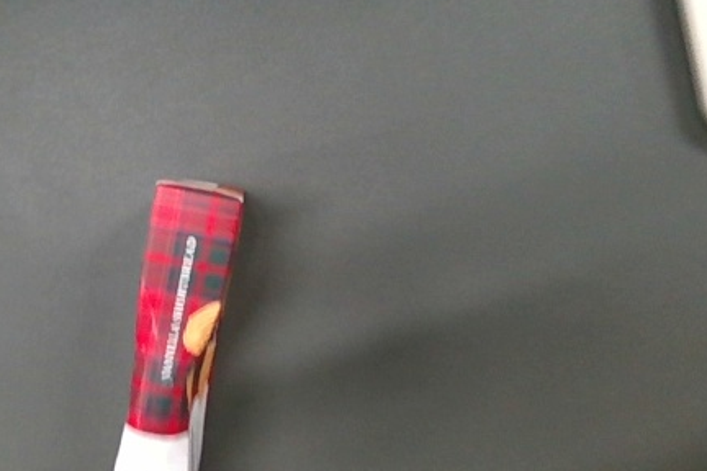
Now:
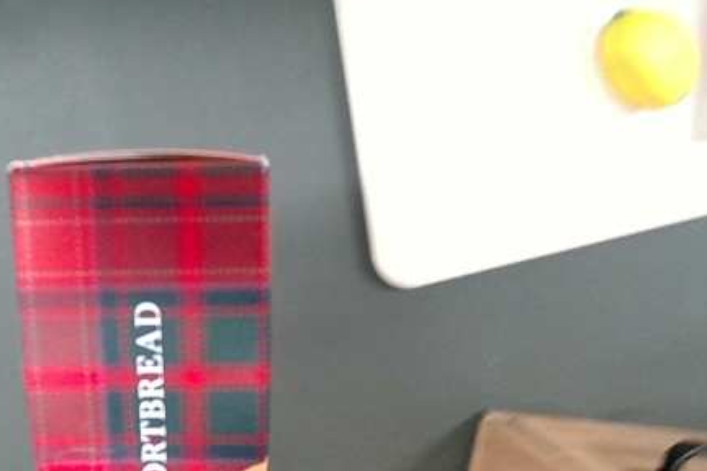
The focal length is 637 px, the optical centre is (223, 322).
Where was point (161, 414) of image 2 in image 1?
moved
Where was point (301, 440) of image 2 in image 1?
[622, 373]
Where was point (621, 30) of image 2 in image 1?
out of view
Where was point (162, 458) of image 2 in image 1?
moved
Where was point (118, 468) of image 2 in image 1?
moved
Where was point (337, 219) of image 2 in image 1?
[651, 57]
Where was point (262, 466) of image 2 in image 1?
moved
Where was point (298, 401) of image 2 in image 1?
[613, 318]
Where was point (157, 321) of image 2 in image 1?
moved
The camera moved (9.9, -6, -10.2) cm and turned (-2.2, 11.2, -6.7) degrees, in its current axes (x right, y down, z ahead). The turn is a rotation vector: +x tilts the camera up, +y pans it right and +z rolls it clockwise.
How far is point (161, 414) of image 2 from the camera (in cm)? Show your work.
In image 1: it moved, so can't triangulate
Depth ≈ 9.8 cm
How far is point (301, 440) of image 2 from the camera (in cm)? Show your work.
In image 1: (622, 373)
Lens distortion: small
With the camera's turn undone = (622, 373) rotated by (2.2, -11.2, 6.7) degrees = (459, 380)
Disparity in x = 459 − 301 = 158 px
Pixels from centre = 459 − 223 = 236 px
Depth = (focal length × move right − pixels from centre × move ahead) / disparity = (637 × 9.9 − 236 × (-10.2)) / 158 = (6306.3 − (-2407.2)) / 158 = 8713.5 / 158 = 55.1 cm
